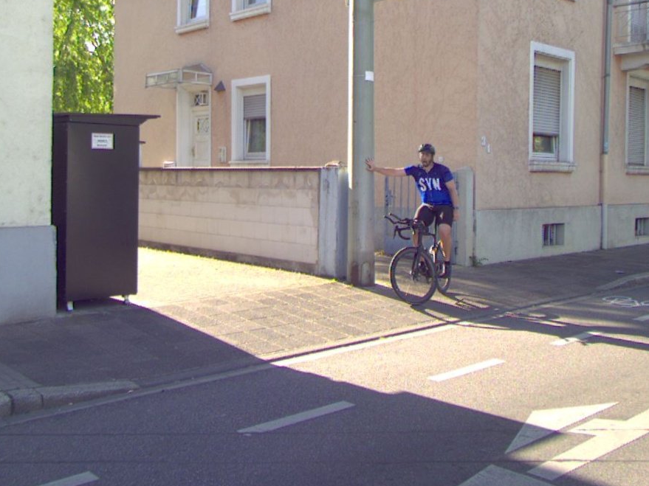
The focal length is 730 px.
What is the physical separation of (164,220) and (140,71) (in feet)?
25.7

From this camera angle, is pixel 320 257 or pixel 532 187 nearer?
pixel 320 257

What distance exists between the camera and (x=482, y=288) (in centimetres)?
1020

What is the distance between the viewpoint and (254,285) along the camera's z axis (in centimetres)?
897

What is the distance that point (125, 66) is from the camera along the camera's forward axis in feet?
64.5

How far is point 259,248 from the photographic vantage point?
1112cm

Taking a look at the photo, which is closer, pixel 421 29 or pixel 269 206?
pixel 269 206

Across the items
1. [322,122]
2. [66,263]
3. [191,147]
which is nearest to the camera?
[66,263]

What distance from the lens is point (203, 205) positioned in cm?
1202

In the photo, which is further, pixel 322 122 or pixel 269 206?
pixel 322 122

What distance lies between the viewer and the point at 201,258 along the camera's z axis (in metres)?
11.4

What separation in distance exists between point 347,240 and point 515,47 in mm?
5346

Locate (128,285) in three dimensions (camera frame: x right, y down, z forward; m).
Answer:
(-2.10, 0.45, 7.70)

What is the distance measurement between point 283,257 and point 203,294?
2560mm

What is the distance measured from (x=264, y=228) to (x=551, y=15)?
6959mm

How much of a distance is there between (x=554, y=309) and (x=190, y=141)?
1136 cm

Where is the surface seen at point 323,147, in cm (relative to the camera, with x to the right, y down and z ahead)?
(-6, -187, 1480)

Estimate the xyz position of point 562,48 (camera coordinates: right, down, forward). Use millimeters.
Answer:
(4479, -3569, 14308)

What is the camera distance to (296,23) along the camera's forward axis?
15074 millimetres

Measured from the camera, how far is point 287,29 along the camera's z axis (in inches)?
600

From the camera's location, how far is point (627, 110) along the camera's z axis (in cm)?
1652

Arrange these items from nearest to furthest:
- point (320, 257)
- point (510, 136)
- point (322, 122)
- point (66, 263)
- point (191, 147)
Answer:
point (66, 263), point (320, 257), point (510, 136), point (322, 122), point (191, 147)

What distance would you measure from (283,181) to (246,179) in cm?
86
